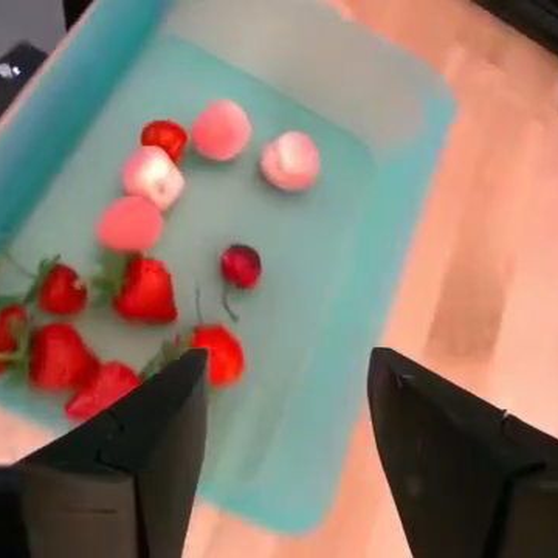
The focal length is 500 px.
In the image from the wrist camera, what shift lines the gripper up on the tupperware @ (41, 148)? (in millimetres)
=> 110 mm left, 35 mm up
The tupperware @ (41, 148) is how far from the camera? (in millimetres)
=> around 242 mm
